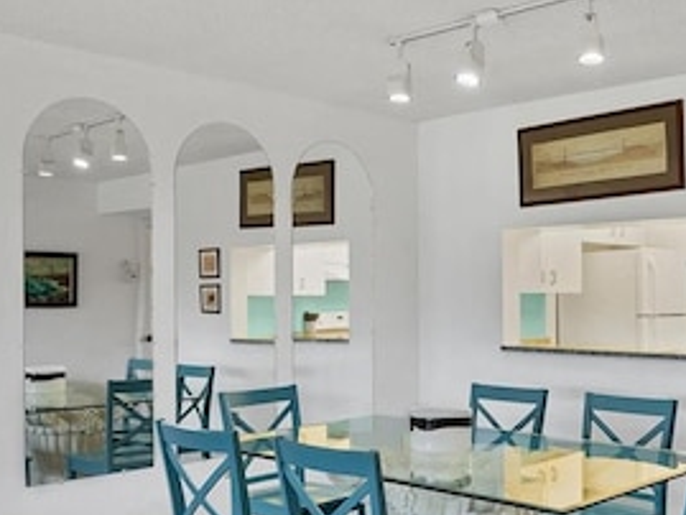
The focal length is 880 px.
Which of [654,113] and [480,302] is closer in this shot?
[654,113]

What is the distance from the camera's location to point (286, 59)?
430 centimetres

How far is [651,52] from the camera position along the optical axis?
13.0ft

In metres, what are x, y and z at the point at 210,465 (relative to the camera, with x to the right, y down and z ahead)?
(-0.68, 1.10, 4.67)

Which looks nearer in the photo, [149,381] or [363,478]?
[363,478]

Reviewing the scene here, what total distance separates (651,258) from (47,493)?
3.19 metres

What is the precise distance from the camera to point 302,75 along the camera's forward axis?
458 cm

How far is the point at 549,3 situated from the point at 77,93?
7.20 feet

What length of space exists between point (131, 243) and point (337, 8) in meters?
1.65

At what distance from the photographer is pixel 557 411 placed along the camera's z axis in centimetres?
487

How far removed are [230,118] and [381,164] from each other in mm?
1115

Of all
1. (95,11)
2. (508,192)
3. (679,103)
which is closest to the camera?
(95,11)

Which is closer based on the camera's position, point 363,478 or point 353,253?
point 363,478

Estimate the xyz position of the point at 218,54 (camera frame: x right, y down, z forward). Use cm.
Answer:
(-56, -94, 426)

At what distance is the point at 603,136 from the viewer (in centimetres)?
472

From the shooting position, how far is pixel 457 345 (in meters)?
5.46

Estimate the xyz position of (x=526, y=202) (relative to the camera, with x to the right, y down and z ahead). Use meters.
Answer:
(1.09, -0.32, 5.07)

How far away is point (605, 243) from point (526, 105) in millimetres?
944

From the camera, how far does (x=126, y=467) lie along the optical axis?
4351 millimetres

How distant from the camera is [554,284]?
4.98 meters

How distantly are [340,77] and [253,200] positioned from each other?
842 mm

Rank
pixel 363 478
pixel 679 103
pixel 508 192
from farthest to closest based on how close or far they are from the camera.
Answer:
pixel 508 192
pixel 679 103
pixel 363 478

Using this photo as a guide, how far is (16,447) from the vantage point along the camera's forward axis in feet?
13.0
